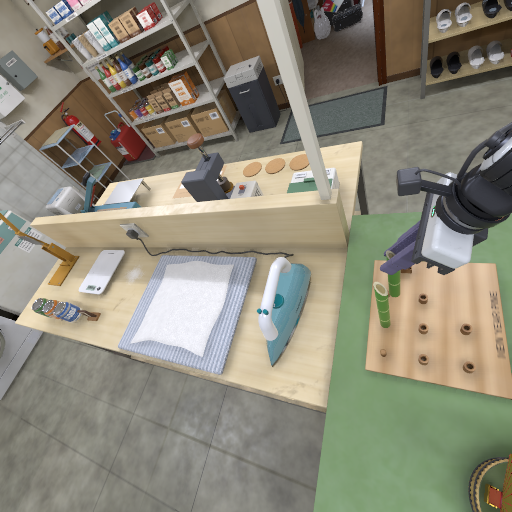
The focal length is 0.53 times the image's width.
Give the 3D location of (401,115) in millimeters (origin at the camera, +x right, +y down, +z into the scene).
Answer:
(1178, -1137, 2268)

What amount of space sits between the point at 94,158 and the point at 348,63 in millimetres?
3234

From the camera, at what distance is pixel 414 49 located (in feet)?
7.559

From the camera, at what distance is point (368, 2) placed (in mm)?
3612

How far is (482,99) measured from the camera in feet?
6.637

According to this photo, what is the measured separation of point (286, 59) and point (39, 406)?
2.830 meters

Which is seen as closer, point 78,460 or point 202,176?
point 202,176

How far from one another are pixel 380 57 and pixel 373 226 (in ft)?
7.813

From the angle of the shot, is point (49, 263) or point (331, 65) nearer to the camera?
point (49, 263)

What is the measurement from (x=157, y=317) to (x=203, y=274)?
0.213 m

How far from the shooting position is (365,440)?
0.554 m

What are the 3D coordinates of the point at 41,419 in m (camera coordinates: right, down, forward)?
(-1.590, 1.212, 2.076)

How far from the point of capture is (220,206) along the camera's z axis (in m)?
0.860

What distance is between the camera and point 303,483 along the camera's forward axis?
1262mm

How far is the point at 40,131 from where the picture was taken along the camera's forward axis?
306.9 centimetres

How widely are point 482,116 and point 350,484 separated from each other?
242.9 centimetres

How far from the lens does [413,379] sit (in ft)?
1.873

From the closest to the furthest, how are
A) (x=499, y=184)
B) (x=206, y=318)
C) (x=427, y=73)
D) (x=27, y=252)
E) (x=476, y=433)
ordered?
1. (x=499, y=184)
2. (x=476, y=433)
3. (x=206, y=318)
4. (x=427, y=73)
5. (x=27, y=252)

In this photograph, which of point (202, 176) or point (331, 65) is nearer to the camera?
point (202, 176)

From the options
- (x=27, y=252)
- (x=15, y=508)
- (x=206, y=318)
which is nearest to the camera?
(x=206, y=318)

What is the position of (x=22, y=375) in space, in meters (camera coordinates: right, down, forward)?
(-2.022, 1.035, 2.426)

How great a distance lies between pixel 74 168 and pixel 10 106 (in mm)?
799

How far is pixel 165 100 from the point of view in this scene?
2.909 metres
